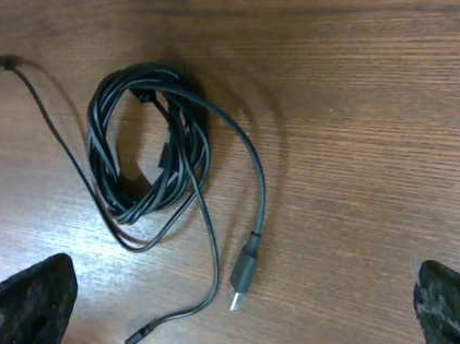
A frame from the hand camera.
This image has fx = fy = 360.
Measured along the approach axis, the fingertips are short of the small plug at column 245, row 265 by 94 millimeters.
The left/right displacement of the small plug at column 245, row 265 relative to the tool tip is 2 millimeters left.
